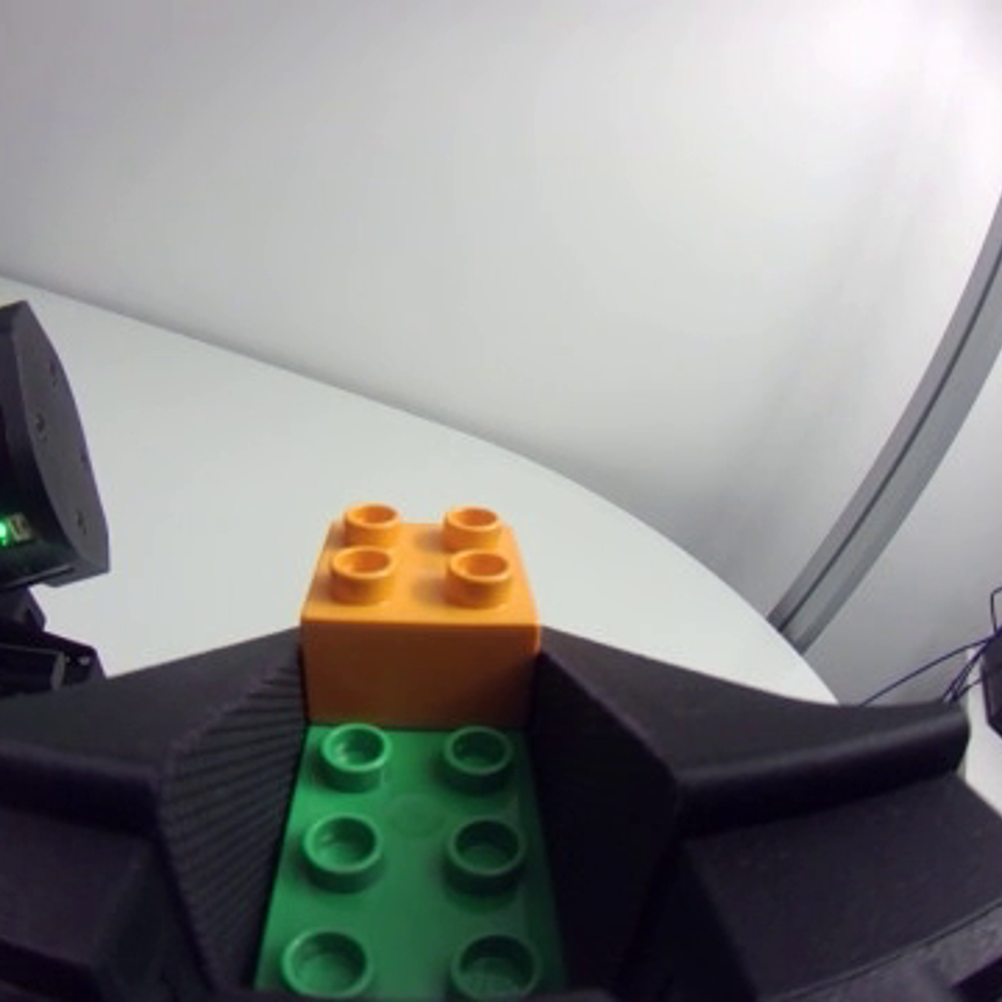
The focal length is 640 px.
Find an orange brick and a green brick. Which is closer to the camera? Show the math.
Orange brick: at (416, 610), depth ≈ 8.5 cm
Green brick: at (410, 917), depth ≈ 6.3 cm
Compare the depths: 6.3 < 8.5
Answer: green brick
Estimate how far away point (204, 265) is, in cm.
74.2
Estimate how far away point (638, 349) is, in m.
0.756
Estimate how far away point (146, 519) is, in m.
0.456
